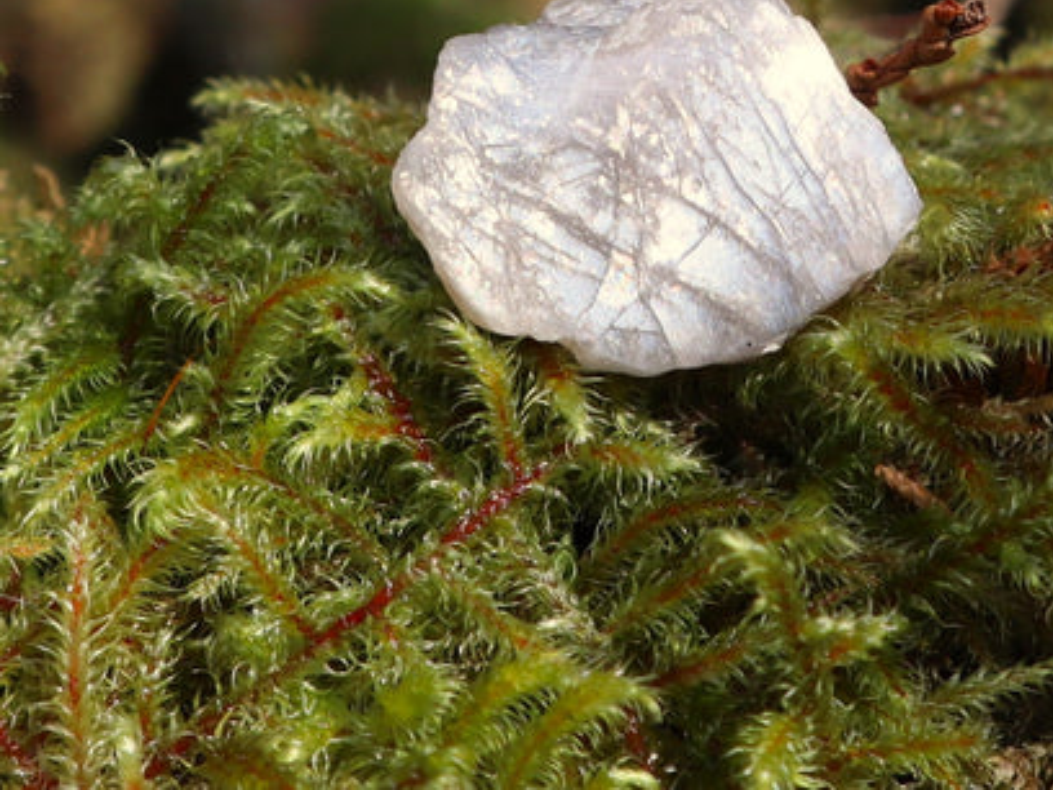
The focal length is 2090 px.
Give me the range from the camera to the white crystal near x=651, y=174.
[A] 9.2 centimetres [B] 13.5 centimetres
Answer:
[B] 13.5 centimetres
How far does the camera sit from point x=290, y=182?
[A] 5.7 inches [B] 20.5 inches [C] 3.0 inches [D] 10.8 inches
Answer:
[A] 5.7 inches
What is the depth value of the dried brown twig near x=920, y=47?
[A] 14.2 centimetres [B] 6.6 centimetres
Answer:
[A] 14.2 centimetres
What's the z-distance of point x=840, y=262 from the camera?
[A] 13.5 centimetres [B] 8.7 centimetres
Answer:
[A] 13.5 centimetres
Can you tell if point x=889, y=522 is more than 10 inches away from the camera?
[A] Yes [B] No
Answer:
[B] No
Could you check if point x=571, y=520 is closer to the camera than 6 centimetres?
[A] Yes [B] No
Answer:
[B] No
